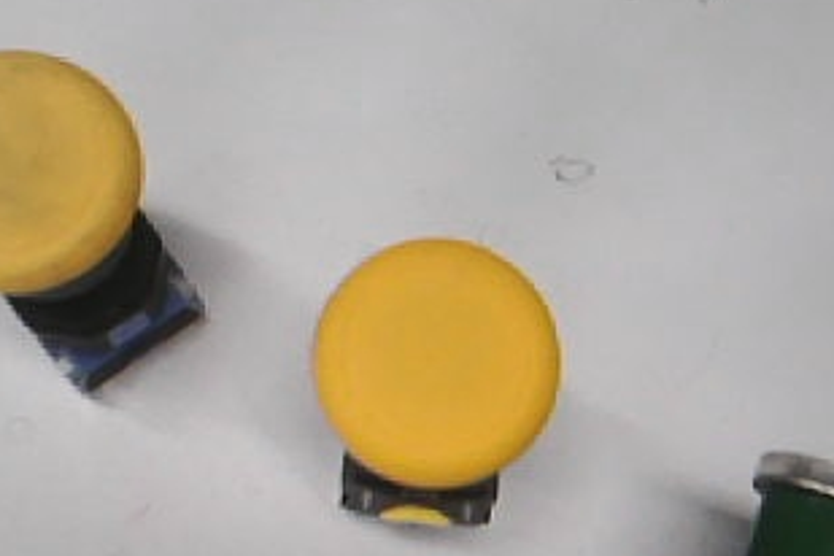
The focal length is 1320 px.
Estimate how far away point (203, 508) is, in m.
0.267
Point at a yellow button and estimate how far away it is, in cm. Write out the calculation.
Location: (14, 160)
Edge pixels: (13, 52), (13, 292)
Size in the image = 292 - 52 = 240 px
True size: about 3.8 cm
Distance from the camera = focal length * true size / size in the image = 1320 * 3.8 / 240 = 20.9 cm
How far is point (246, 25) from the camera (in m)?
0.288
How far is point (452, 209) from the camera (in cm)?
28.4
